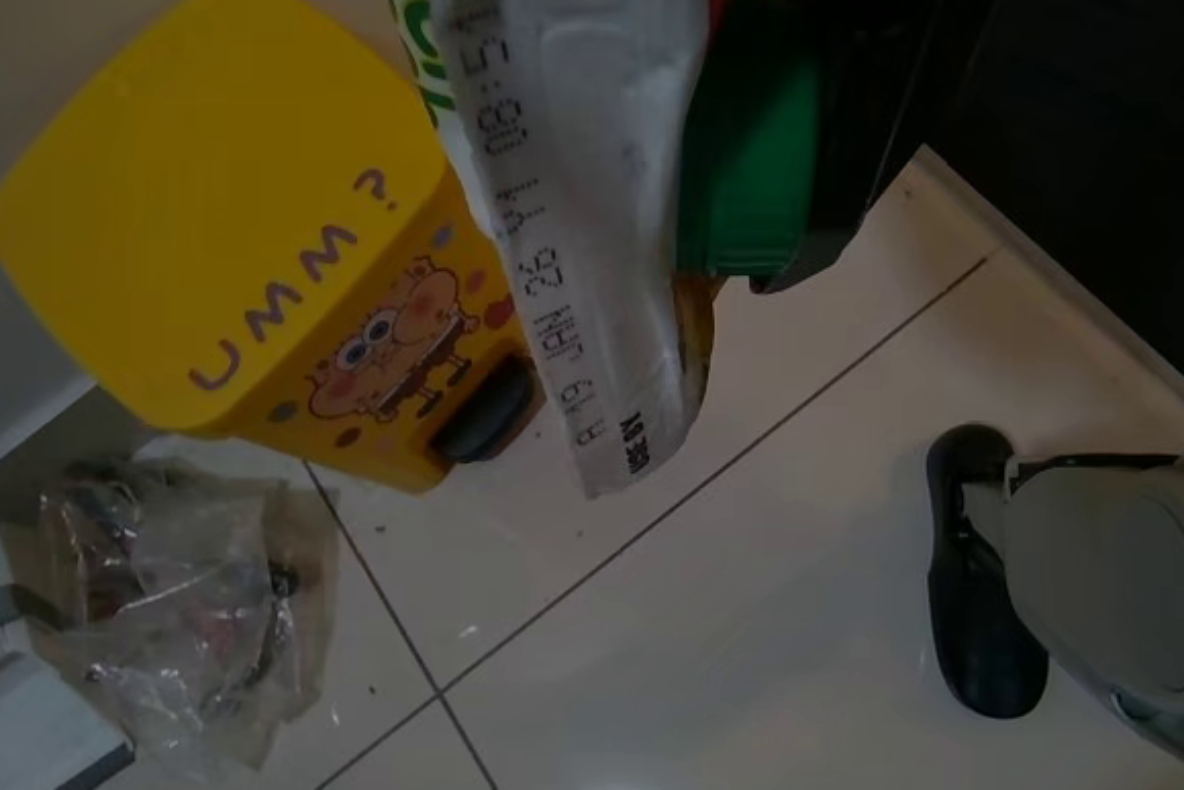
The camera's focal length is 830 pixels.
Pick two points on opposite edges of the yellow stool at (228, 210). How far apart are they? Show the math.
Real size ≈ 29.1 cm
Edges: (89, 84), (454, 414)
Apparent size = √((454 - 89)² + (414 - 84)²) = 492 px
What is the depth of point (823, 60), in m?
0.072
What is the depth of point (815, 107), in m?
0.073
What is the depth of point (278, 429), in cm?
42.9
